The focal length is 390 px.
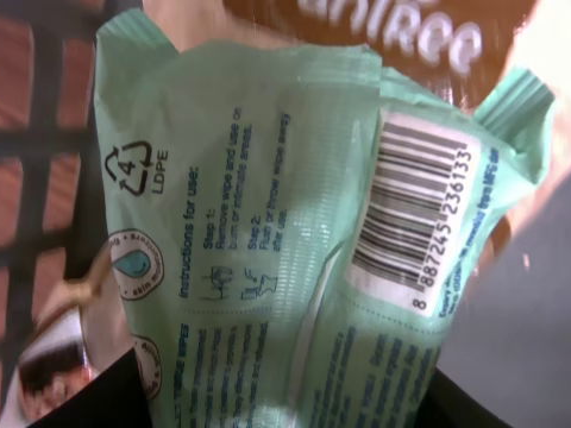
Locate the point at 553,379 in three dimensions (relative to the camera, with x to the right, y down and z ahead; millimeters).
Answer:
(96, 59, 140)

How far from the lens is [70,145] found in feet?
0.397

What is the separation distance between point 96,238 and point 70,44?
0.233 feet

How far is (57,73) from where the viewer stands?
0.108 meters

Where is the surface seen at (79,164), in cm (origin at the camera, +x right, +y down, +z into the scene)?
(-6.9, -1.7, 12.7)

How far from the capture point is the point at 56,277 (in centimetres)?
13.6

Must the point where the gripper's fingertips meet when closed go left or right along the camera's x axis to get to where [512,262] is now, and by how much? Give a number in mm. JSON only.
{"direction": "right", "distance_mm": 81}

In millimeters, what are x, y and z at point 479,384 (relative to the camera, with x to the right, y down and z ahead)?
(73, 65, 147)

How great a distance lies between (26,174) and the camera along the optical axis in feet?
0.361

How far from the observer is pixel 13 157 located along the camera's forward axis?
0.341 feet

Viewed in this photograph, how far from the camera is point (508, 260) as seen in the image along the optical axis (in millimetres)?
133

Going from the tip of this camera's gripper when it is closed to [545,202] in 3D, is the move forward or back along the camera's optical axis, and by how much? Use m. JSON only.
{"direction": "forward", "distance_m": 0.031}

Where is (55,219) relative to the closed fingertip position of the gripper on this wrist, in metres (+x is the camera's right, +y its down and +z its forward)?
(-0.072, -0.032, 0.031)

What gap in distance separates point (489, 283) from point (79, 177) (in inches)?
5.76

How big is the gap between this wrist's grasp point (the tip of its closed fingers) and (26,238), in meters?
0.085

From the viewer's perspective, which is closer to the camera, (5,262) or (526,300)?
(5,262)

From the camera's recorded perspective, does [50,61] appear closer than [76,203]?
Yes

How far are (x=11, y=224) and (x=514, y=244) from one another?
15.9 centimetres

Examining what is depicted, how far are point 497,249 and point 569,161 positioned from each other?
0.112ft

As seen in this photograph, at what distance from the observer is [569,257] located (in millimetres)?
130

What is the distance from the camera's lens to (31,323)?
13.4cm

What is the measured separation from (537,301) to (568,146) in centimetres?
5.3

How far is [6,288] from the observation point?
0.387ft

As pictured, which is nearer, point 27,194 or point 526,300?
point 27,194
